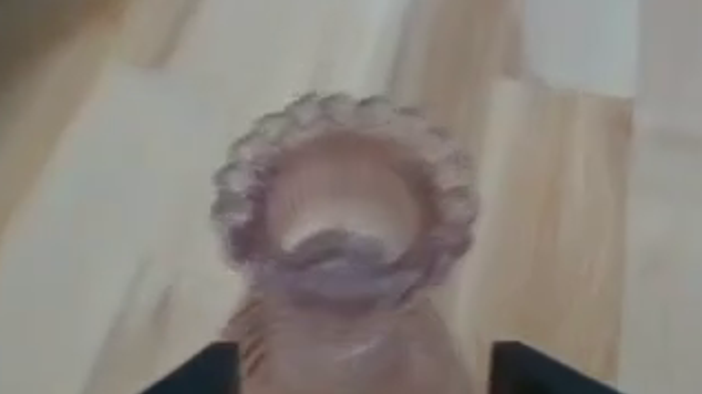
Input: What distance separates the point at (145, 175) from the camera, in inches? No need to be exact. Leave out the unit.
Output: 9
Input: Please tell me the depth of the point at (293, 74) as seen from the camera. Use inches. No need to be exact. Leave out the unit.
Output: 10
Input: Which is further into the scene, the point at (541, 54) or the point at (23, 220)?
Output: point at (541, 54)
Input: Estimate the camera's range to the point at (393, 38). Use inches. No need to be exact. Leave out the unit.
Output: 10
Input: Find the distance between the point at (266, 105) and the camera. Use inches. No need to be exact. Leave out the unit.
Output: 10
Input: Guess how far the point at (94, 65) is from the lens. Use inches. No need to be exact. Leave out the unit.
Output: 10
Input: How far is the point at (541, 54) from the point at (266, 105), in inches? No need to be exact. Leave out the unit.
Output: 4
